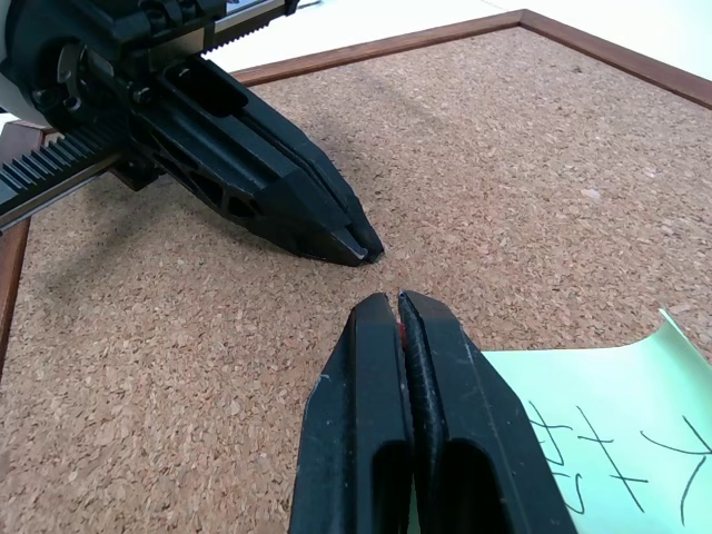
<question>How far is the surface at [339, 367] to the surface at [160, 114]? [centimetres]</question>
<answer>8.6</answer>
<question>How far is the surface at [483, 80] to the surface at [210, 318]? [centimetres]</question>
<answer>17.1</answer>
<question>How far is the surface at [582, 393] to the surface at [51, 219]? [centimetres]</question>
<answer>17.2</answer>
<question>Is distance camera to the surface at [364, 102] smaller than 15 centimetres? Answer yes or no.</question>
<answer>No.</answer>
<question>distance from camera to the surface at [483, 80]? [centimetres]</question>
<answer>20.8</answer>
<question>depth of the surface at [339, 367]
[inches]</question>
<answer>2.9</answer>
